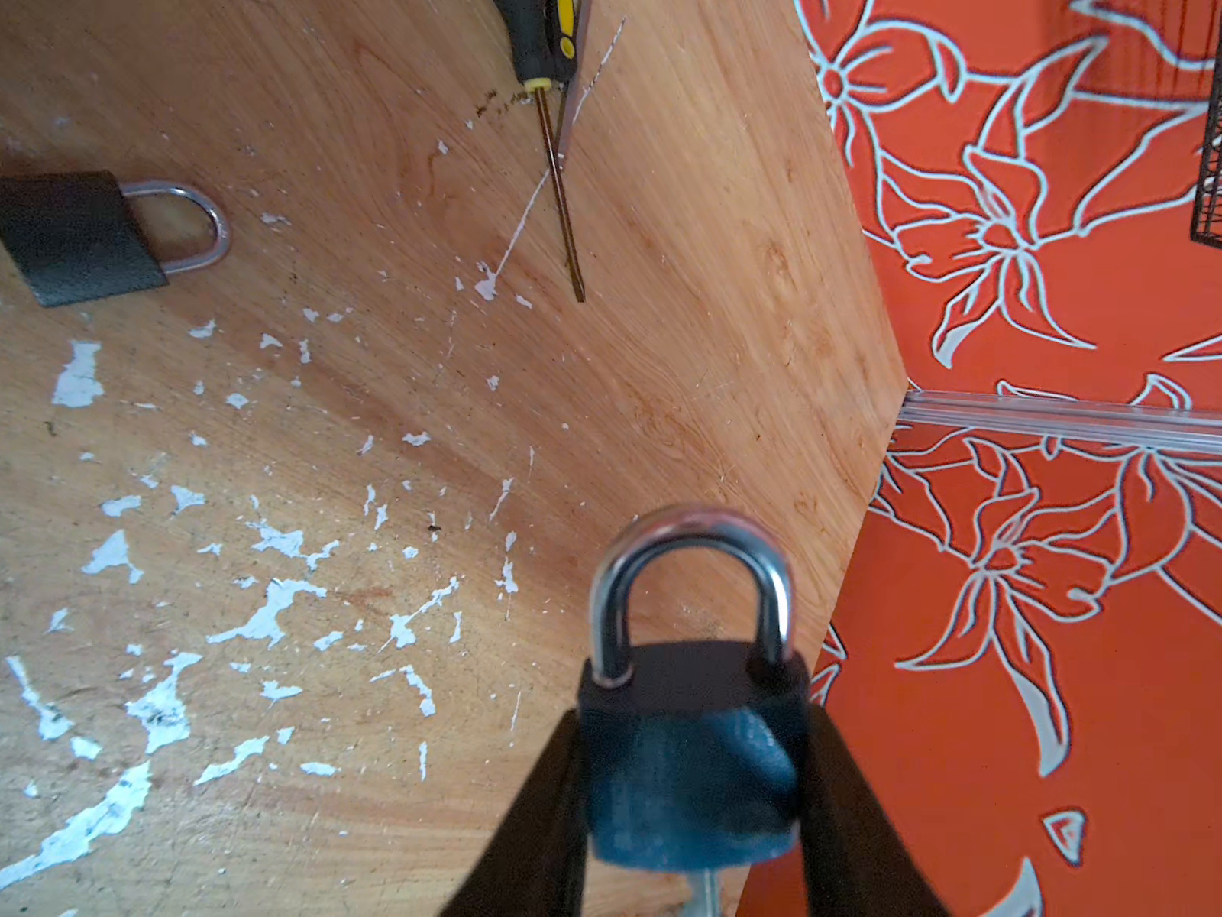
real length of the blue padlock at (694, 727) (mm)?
59 mm
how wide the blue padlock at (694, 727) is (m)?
0.036 m
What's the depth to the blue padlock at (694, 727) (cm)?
7.9 cm
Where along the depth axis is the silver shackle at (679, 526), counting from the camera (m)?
0.074 m
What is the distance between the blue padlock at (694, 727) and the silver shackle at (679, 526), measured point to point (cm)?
3.0 cm
